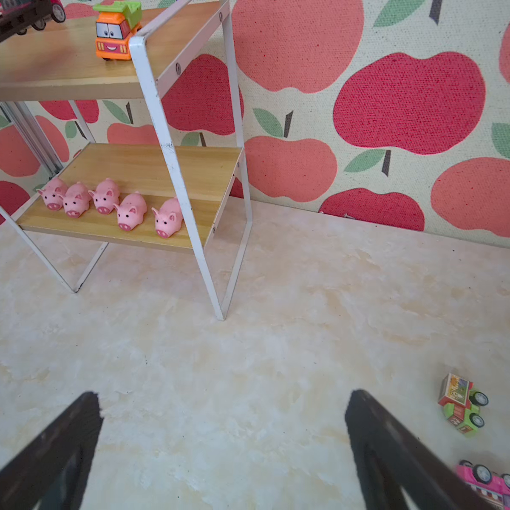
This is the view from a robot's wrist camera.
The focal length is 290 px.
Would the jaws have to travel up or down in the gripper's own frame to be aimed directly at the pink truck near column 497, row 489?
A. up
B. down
B.
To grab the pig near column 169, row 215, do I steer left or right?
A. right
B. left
B.
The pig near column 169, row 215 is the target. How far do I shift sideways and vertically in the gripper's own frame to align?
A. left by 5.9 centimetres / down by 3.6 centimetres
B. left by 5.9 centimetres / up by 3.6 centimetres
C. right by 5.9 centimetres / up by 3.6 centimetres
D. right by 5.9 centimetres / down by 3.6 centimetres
A.
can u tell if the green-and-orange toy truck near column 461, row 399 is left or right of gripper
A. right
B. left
A.
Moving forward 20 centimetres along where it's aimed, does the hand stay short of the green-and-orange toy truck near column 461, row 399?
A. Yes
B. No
B.
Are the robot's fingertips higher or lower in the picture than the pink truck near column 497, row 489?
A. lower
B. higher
B.
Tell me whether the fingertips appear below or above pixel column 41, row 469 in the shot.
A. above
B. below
A.
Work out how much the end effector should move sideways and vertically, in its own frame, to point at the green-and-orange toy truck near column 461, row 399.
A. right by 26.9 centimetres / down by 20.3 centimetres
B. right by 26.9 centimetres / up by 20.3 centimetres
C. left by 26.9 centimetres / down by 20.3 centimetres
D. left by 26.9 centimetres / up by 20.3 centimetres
A.
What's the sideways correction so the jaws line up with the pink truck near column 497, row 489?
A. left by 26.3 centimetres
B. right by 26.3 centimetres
B.
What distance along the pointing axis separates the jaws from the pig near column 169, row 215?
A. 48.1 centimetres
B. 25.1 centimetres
B.
